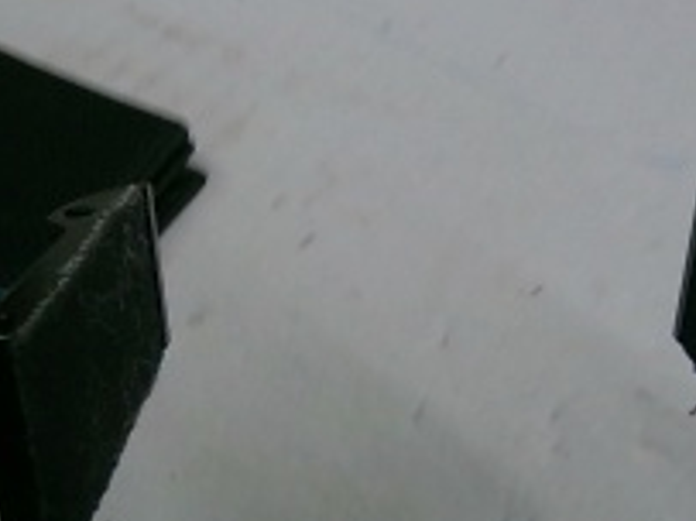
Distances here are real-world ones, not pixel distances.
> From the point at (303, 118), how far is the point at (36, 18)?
Roughly 0.099m.
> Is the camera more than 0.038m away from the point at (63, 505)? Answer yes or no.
Yes.
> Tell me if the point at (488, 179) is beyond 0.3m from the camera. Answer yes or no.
No.
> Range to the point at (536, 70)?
I'd estimate 0.220m.
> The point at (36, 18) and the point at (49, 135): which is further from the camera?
The point at (36, 18) is deeper.
